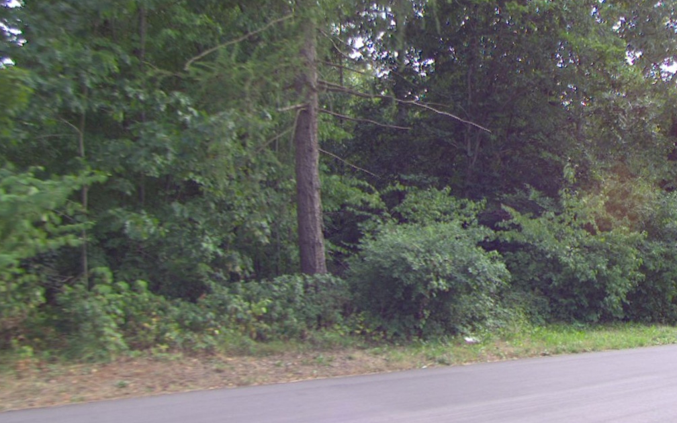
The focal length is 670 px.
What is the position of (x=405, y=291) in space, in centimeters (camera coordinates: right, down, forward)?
(113, 127, 1101)

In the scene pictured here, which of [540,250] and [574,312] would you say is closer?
[574,312]

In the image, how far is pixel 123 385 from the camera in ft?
24.4

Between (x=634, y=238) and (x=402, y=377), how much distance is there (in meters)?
9.52

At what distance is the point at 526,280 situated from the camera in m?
14.9

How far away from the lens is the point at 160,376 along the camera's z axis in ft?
25.6

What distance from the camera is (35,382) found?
7.28m

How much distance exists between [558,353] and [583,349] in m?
0.88

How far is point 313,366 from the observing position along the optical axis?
8.63 m

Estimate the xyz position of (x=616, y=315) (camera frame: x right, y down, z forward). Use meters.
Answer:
(6.76, 2.40, 15.42)

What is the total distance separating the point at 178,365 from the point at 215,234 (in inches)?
113

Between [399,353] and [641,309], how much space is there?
9.21m

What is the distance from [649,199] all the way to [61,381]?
14777 millimetres

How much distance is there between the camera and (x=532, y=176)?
1859cm

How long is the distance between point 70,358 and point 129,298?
129cm

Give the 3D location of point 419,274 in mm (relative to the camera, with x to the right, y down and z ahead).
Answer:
(1320, 972, 10682)

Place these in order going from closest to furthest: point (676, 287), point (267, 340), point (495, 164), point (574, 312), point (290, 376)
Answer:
point (290, 376)
point (267, 340)
point (574, 312)
point (676, 287)
point (495, 164)

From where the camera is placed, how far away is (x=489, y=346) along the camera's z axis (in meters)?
10.8

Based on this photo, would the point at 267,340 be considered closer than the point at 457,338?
Yes

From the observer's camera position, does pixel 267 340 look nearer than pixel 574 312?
Yes

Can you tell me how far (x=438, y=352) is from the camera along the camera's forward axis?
9752 millimetres

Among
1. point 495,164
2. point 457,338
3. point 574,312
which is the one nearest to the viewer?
point 457,338

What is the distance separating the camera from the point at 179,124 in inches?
407
